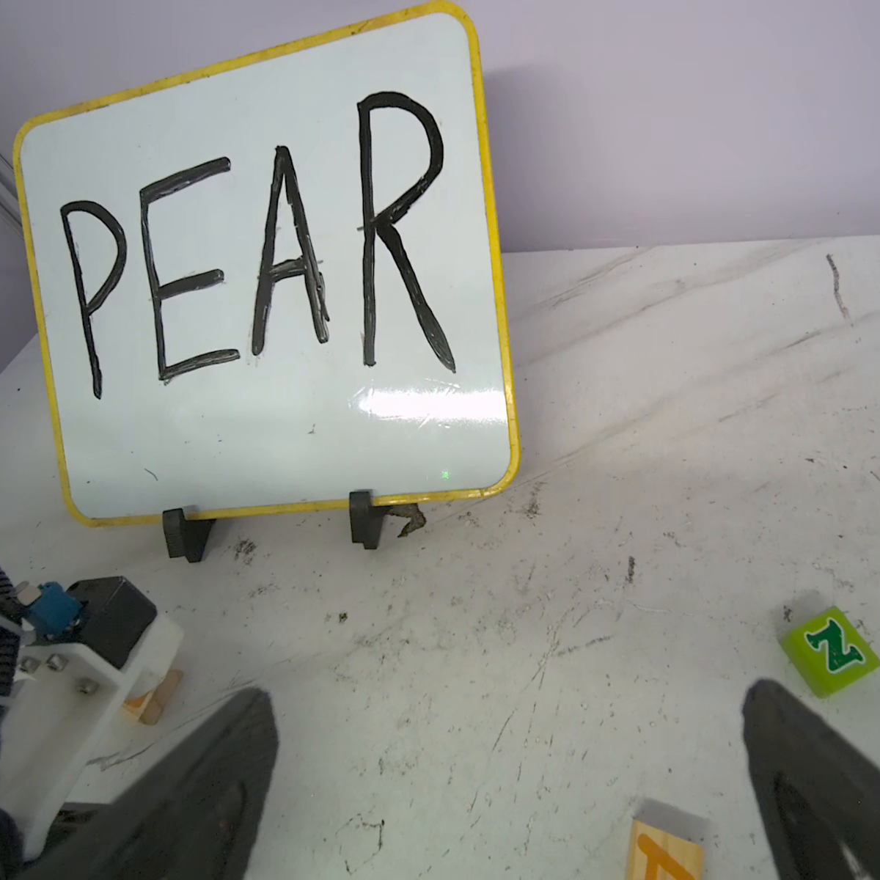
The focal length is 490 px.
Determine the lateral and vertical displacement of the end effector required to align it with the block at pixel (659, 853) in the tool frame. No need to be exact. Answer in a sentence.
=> In the gripper frame, pointing the fingers straight at the block at pixel (659, 853) calls for a shift of 68 millimeters to the right and 161 millimeters down.
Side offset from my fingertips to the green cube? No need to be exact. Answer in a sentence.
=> Compared with the fingertips, the green cube sits off to the side by 158 millimeters to the right.
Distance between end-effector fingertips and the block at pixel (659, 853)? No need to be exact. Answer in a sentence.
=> The distance separating the block at pixel (659, 853) from the fingertips is 182 millimeters.
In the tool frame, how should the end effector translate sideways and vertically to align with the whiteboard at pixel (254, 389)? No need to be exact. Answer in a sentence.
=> Aligning the claw with the whiteboard at pixel (254, 389) in the gripper frame takes 171 millimeters to the left and 39 millimeters down.
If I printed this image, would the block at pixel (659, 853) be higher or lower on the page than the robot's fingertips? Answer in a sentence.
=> The block at pixel (659, 853) is lower in the image.
